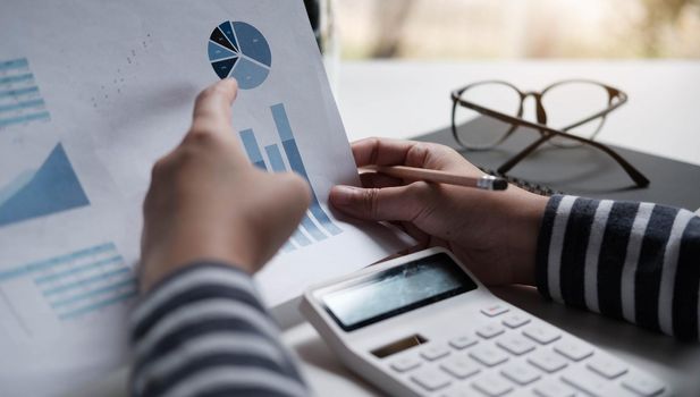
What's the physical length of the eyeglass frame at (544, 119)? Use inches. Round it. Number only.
6
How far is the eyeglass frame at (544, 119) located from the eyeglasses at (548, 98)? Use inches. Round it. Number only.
6
